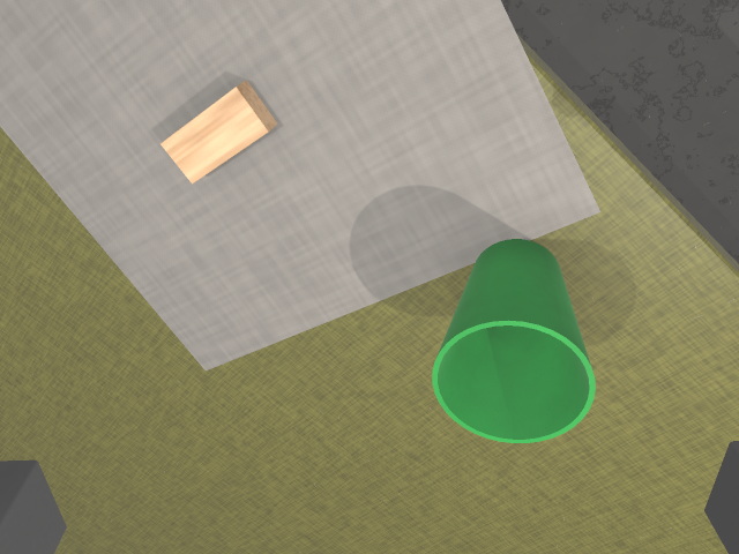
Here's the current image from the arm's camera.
Q: Quick check: fingertips to the cup, along the approach axis, how far (centimetres)? Return JSON.
A: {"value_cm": 24.3}
Q: Is the block on the left or right of the gripper as seen in the photo? Return JSON.
A: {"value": "left"}
Q: How far do I shift left or right to line up with the cup (centimetres)? Return JSON. Count left as positive.
A: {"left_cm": -9.3}
Q: I need to center on the spot at pixel (516, 344). Shift left or right? Return JSON.
A: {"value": "right"}
Q: Do you know how far the fingertips are from the spot at pixel (270, 146) (centimetres)? Return JSON.
A: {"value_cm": 34.3}
Q: How much left-right adjustment before the fingers are lined up with the spot at pixel (91, 173) (centimetres)? Return JSON. Use signs: + is left.
A: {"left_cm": 20.7}
Q: How far should the end effector advance along its axis to be level with the block (centimetres)? Return JSON.
A: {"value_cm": 32.0}
